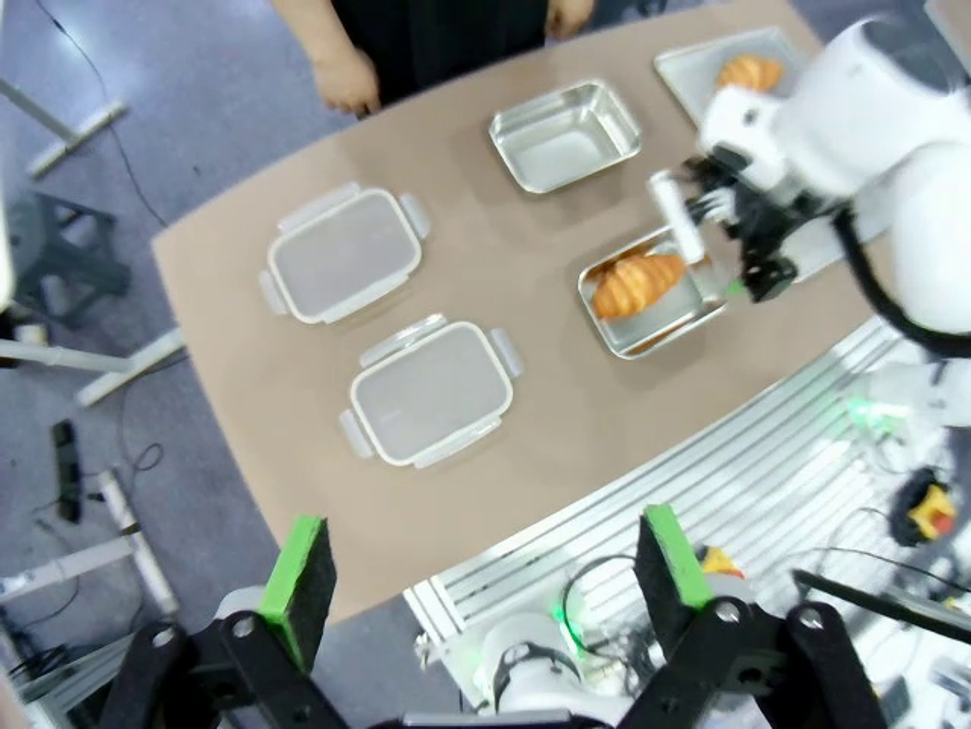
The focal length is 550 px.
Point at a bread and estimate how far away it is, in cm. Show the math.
Position in the image: (639, 280)
Opposite edges: (621, 260), (650, 304)
Size in the image = √((650 - 621)² + (304 - 260)²) = 53 px
Physical size ≈ 6.8 cm
Distance from the camera = focal length × physical size / size in the image = 550 × 6.8 / 53 = 70.6 cm
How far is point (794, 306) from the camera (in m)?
0.721
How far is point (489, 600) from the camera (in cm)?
80.4
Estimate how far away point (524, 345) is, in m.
0.701
